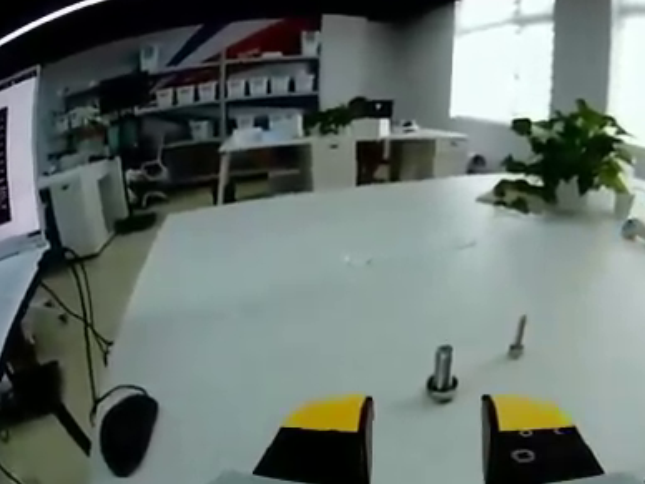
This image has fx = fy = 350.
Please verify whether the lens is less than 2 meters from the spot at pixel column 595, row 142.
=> Yes
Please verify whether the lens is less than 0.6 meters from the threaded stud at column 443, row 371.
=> Yes
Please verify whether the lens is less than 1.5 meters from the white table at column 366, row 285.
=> Yes
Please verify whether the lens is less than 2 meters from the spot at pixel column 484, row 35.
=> No
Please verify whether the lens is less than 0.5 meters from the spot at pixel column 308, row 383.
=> Yes
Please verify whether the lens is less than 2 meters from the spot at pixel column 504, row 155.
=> No
